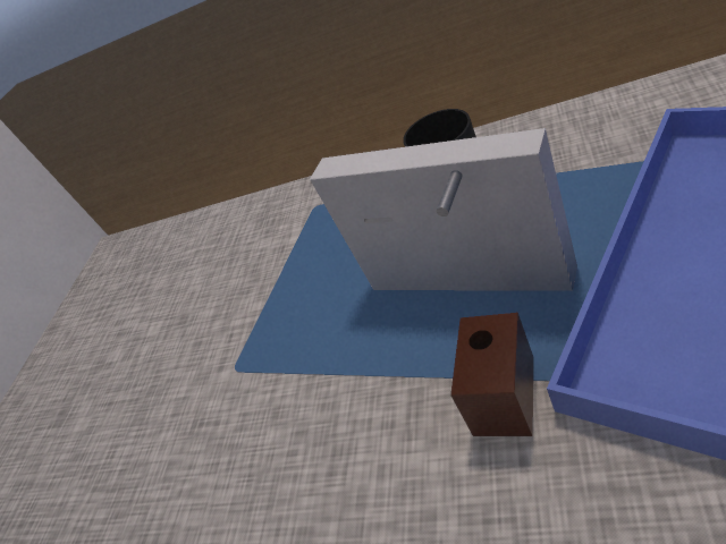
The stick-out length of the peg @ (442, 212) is 1.5in.
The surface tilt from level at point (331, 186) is 90 degrees.
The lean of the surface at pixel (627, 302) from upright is 90 degrees.
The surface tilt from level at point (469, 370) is 0 degrees.
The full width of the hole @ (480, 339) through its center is 0.7in.
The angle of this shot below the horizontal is 39 degrees.
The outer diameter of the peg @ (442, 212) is 0.3in.
